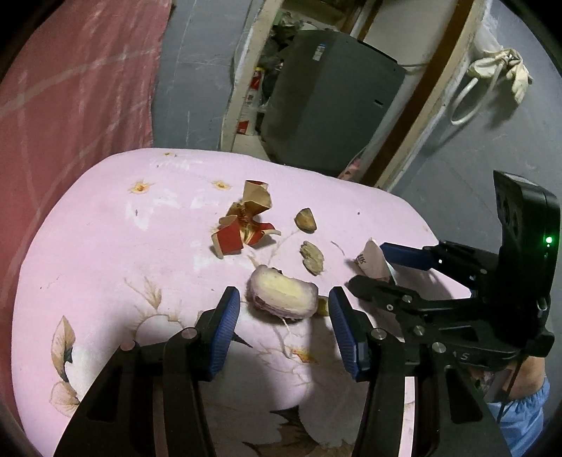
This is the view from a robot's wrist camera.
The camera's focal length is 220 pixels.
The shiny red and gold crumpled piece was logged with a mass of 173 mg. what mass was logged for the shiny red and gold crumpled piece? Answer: Its logged mass is 173 mg.
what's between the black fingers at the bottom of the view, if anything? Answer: A small, pale, roundish lump is between the finger tips.
The pink flowered tabletop at x=105, y=246 closer than 0.17 m to the lens? Answer: yes
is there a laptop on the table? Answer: No, there's no laptop on the table.
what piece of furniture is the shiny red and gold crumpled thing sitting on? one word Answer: Table
